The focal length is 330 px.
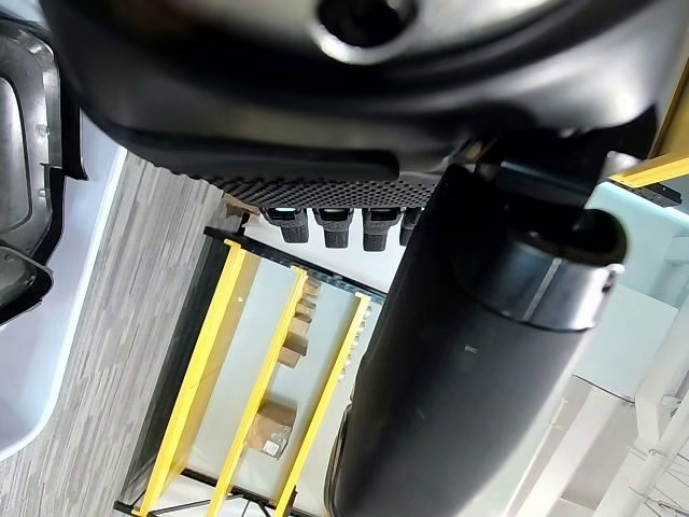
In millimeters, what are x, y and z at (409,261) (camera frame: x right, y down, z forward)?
(9, -2, 61)

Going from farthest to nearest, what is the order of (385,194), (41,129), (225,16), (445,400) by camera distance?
(41,129) > (385,194) > (445,400) > (225,16)

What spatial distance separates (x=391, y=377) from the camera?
6.5cm

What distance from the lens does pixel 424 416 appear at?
64 millimetres

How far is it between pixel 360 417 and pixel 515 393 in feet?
0.11

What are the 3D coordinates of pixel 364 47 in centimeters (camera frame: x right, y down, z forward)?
(0.0, -3.0, 4.3)

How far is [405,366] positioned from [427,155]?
1.52 inches

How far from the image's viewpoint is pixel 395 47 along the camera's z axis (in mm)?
42

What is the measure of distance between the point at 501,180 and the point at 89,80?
0.06m

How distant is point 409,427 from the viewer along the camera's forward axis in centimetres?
6.6

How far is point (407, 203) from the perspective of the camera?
101 millimetres

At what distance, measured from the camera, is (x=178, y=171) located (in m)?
0.06

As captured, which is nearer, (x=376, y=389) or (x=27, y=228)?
(x=376, y=389)

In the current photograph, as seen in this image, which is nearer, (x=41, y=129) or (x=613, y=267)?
(x=613, y=267)

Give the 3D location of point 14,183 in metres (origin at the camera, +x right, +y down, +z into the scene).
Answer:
(-0.387, -0.102, 0.353)

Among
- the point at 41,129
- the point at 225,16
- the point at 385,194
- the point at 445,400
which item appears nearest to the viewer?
the point at 225,16

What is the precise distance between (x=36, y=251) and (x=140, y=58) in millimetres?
499

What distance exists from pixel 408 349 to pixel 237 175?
5.0 cm

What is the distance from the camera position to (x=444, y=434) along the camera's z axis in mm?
65

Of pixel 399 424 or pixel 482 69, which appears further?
pixel 399 424

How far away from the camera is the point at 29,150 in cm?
35.4

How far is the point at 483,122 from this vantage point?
0.158 feet
